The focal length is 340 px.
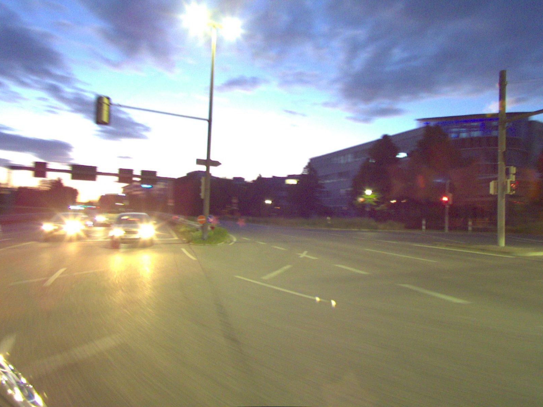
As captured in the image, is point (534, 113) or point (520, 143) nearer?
point (534, 113)

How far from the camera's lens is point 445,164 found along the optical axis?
3858 centimetres

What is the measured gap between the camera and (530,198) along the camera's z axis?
3736 centimetres

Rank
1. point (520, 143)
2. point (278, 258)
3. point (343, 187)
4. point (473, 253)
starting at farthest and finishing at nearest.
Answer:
1. point (343, 187)
2. point (520, 143)
3. point (473, 253)
4. point (278, 258)

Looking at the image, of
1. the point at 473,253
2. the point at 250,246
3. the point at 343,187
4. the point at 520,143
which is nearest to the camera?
the point at 473,253

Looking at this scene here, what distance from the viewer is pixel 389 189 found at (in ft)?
130

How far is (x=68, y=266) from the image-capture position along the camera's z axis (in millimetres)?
9667

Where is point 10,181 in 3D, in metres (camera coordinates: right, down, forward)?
(-35.96, -3.00, 47.06)

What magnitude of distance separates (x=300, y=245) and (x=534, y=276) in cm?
978

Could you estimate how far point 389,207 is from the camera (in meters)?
39.7

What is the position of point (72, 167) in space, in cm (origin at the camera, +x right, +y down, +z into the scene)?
(-2912, -521, 4988)

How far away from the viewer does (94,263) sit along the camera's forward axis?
406 inches

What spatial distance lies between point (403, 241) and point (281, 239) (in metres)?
7.28

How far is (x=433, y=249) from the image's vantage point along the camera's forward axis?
15383 mm

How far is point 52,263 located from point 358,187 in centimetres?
3750

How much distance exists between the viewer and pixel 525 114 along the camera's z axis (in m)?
14.4

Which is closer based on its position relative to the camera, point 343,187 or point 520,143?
point 520,143

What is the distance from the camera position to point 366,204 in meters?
39.1

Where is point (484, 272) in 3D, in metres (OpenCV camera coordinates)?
(5.87, 1.84, 9.27)

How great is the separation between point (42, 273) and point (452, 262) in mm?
12089

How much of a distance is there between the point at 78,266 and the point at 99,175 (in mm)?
46351

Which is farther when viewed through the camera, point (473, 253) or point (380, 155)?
point (380, 155)

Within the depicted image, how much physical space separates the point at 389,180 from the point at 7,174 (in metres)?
50.8
